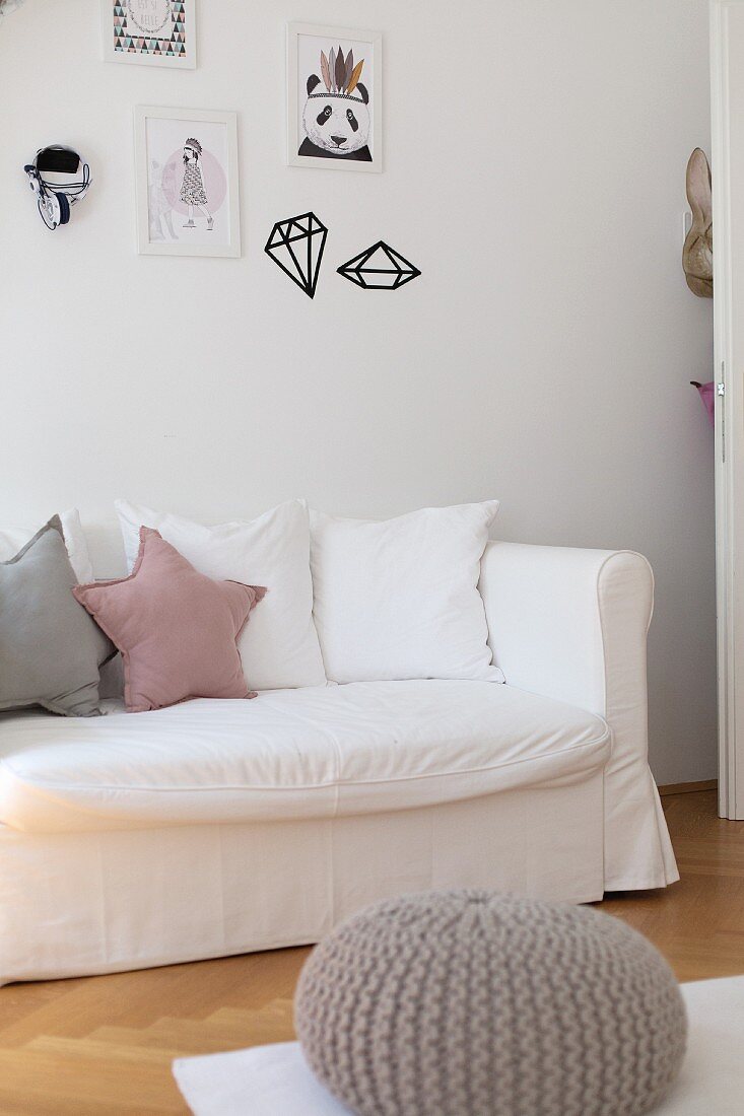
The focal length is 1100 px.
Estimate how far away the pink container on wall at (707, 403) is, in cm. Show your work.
Opposite edges: (690, 381), (713, 426)
Actual size ≈ 15.9 cm
Size in pixels = √((713 - 690)² + (426 - 381)²) = 51 px
Distance from the camera = focal length · actual size / size in pixels = 1100 · 15.9 / 51 = 342.9 cm
